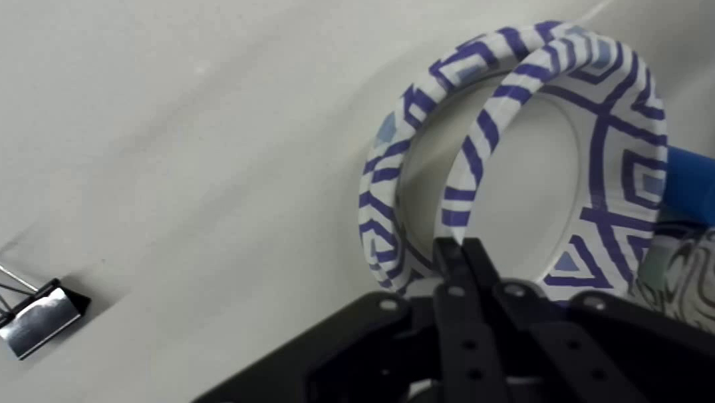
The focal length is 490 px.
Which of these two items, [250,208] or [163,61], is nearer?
[163,61]

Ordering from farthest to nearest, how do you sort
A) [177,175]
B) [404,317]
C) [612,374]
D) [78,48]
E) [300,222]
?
[300,222], [177,175], [78,48], [404,317], [612,374]

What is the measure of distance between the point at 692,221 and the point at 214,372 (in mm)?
264

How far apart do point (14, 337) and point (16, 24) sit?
0.13 metres

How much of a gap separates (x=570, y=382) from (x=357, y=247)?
0.564 ft

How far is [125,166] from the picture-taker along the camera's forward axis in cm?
20.9

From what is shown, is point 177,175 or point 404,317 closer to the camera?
point 404,317

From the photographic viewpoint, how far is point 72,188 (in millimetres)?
207

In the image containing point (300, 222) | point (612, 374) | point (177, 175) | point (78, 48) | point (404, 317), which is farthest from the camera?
point (300, 222)

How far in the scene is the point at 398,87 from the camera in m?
0.23

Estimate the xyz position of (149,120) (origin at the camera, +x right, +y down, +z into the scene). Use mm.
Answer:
(-86, -33, 205)

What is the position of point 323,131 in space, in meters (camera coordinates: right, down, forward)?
(-0.016, -0.032, 0.226)

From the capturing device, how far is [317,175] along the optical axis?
23.3cm

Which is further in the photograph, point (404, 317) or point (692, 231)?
point (692, 231)

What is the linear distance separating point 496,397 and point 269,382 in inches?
1.66

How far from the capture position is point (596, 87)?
22.2 centimetres

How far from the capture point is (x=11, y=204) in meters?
0.20

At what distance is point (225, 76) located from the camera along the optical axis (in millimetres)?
207

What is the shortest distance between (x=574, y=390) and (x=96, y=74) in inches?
7.73

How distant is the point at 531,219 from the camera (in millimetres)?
271

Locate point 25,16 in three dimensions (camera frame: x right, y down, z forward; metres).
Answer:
(-0.121, -0.067, 0.183)

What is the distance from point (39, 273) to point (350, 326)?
17.2 centimetres

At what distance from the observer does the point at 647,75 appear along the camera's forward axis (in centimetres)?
21.0
